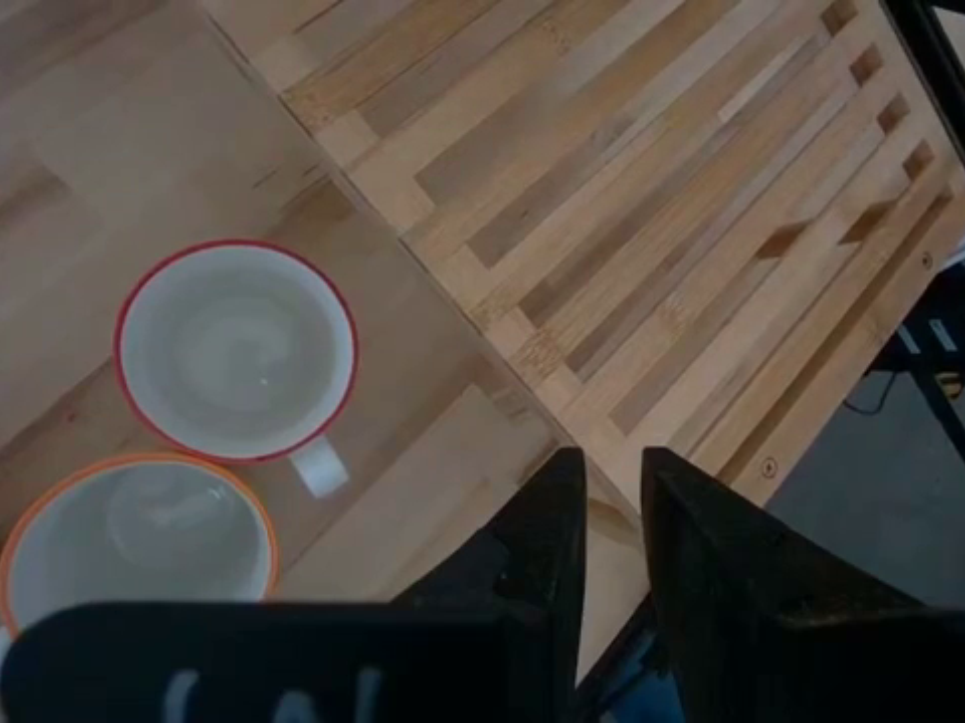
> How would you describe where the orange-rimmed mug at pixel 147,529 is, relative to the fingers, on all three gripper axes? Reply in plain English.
The orange-rimmed mug at pixel 147,529 is 215 mm to the left, 128 mm down and 174 mm forward.
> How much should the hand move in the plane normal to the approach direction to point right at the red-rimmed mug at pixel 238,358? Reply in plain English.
Aligning the claw with the red-rimmed mug at pixel 238,358 in the tool frame takes 174 mm to the left and 52 mm down.
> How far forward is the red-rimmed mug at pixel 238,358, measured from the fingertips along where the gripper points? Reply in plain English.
Still 210 mm.
